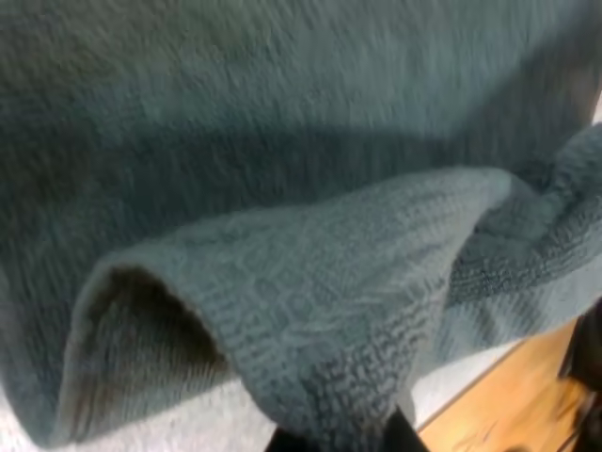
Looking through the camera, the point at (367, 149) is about 13 centimetres away.
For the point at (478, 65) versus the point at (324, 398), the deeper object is the point at (478, 65).
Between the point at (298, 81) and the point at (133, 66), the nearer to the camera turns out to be the point at (133, 66).
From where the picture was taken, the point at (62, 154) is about 9 centimetres away.
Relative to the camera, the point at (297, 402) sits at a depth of 7 centimetres.
